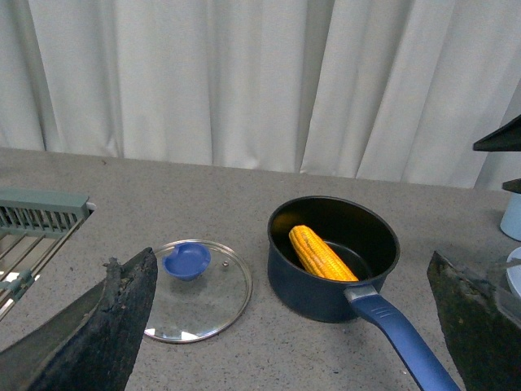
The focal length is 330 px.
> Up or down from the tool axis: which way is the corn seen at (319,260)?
Down
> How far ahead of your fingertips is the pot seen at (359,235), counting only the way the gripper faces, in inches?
12.6 in
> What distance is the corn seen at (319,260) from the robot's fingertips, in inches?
13.0 in
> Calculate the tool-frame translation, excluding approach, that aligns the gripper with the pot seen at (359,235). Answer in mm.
Right: 141 mm / down: 225 mm
